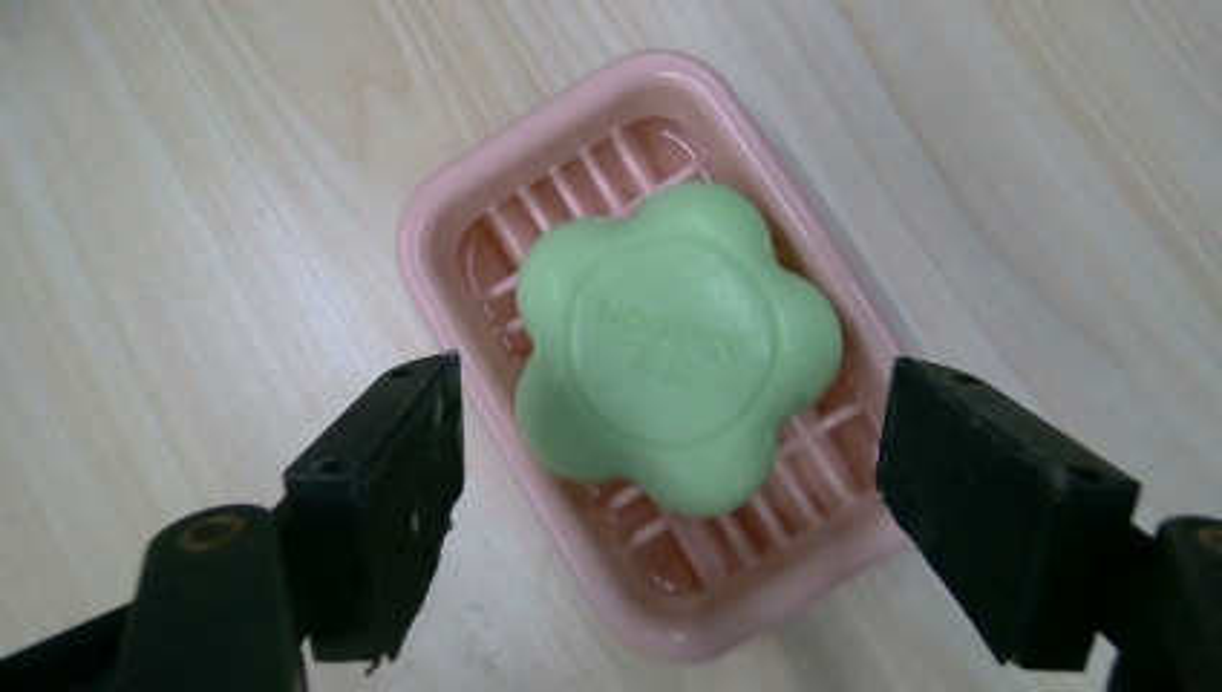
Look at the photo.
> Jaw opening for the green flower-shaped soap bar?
5.8 cm
